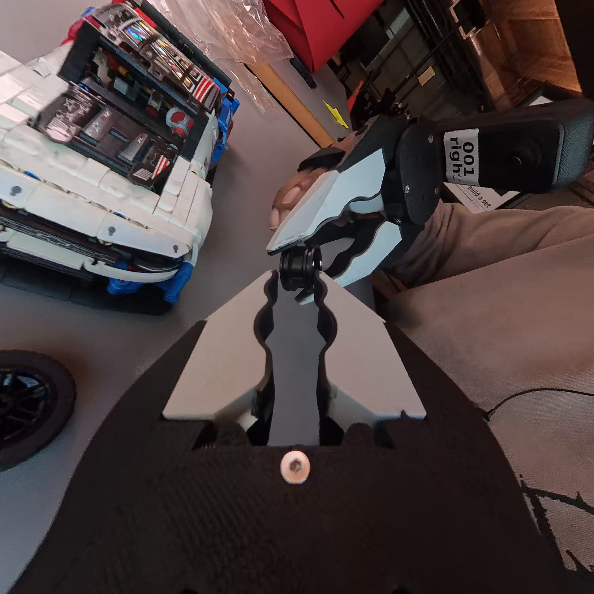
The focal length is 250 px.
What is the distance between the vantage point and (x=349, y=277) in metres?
0.18

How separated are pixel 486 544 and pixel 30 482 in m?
0.15

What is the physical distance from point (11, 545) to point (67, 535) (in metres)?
0.09

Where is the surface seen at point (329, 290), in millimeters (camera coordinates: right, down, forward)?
(15, -3, 114)

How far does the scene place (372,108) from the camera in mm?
4599

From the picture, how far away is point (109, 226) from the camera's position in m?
0.12

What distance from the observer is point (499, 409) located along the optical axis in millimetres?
211

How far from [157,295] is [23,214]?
6.7 cm

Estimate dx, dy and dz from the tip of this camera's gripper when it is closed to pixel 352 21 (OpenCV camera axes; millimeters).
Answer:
(157, -763, 550)

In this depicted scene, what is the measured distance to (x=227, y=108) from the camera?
9.83 inches

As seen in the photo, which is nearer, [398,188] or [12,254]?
[12,254]

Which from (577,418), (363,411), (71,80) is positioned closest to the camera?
(363,411)

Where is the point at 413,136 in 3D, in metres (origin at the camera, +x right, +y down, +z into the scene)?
(0.082, -0.113, 0.175)

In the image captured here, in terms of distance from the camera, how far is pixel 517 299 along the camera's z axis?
0.855 ft

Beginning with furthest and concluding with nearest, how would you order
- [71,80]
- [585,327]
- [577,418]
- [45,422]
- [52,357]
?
[585,327], [577,418], [71,80], [52,357], [45,422]

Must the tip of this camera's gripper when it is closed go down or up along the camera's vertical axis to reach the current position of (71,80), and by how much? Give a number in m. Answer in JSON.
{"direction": "up", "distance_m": 0.104}

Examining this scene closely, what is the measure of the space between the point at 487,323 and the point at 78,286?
1.108 feet

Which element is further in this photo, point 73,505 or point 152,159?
point 152,159

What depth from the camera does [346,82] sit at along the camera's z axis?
4418mm

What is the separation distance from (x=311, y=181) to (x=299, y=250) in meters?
0.06

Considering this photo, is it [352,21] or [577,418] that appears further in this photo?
[352,21]

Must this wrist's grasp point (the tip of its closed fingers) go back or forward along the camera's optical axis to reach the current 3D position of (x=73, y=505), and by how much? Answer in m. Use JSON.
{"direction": "back", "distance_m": 0.105}

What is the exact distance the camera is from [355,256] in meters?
0.18

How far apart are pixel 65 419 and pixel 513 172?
0.876ft

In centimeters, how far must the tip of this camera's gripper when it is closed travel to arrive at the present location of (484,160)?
14.9

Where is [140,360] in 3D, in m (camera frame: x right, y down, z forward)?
(-0.087, 0.036, 0.139)

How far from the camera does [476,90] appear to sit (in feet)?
15.41
